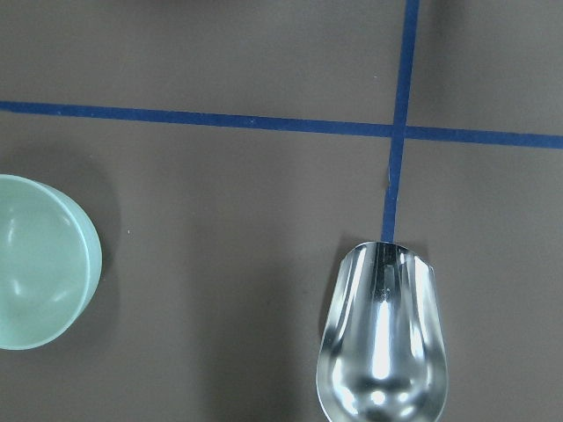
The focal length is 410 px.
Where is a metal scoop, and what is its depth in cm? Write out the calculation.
Pixel: (382, 368)
Edges: (324, 331), (441, 331)
Size in the image = 441 − 324 = 117 px
True size ≈ 9.0 cm
Depth = focal length × true size ÷ size in the image = 410 × 9.0 ÷ 117 = 31.5 cm
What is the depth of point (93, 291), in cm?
33.5
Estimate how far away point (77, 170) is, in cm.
35.5
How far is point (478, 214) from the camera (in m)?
0.322
